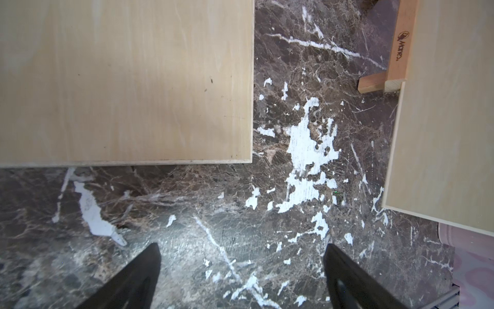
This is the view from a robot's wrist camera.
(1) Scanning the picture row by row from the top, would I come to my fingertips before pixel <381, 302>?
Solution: Yes.
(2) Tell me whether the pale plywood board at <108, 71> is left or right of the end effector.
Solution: My answer: left.
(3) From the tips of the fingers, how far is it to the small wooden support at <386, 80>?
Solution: Looks like 0.260 m.
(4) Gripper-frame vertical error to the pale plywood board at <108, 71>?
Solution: Move 0.082 m up.
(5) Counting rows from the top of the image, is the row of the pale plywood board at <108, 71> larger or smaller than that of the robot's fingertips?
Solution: The row number is smaller for the pale plywood board at <108, 71>.
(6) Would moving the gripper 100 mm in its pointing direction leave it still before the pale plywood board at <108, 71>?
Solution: no
